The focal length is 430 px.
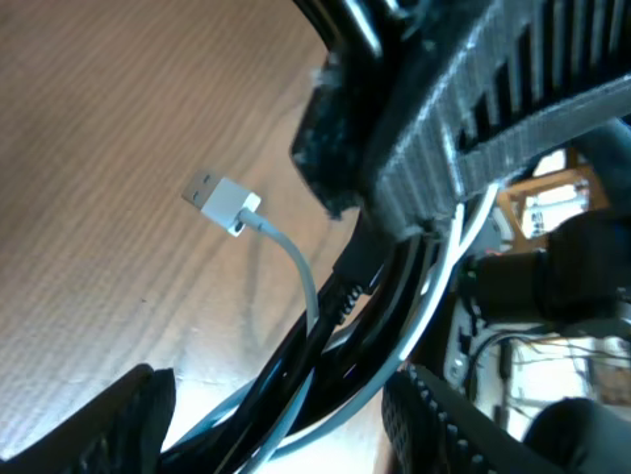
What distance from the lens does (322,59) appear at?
0.35 meters

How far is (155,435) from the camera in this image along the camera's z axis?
0.09 m

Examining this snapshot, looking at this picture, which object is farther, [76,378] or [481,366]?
[481,366]

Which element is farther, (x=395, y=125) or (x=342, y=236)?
(x=342, y=236)

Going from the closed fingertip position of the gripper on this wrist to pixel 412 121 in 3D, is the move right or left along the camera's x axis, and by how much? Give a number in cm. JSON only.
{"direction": "right", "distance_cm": 1.9}

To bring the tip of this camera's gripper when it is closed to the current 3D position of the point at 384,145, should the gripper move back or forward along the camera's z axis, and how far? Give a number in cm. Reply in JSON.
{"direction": "back", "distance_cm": 4.5}

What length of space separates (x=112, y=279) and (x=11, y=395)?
2.45 inches

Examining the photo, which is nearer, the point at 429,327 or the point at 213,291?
the point at 213,291

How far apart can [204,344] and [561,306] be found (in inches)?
10.26

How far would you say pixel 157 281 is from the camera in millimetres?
215

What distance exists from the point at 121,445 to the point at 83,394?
5.21 inches

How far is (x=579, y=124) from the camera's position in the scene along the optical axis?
67 mm

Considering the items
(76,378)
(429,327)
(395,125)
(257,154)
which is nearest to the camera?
(395,125)

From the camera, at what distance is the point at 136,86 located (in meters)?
0.23

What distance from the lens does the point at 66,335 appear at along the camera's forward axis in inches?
7.07

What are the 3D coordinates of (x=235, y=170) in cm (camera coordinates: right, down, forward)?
(-5.0, -4.2, 26.6)

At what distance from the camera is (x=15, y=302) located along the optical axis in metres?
0.17

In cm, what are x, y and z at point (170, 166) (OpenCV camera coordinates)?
(-8.1, -3.9, 23.2)

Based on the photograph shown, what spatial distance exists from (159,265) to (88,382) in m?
0.06

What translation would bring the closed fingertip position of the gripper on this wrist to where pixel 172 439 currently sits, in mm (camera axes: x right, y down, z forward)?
(-63, 67, 113)

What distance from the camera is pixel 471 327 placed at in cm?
39.5

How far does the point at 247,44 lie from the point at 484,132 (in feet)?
0.89

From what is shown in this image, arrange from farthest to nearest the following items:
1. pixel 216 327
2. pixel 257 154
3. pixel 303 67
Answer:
pixel 303 67, pixel 257 154, pixel 216 327

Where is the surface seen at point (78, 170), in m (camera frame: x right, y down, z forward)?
(-0.113, -0.032, 0.195)

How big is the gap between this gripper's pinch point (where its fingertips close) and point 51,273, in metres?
0.14

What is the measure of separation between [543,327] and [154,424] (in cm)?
34.0

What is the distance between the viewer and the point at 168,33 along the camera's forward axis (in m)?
0.25
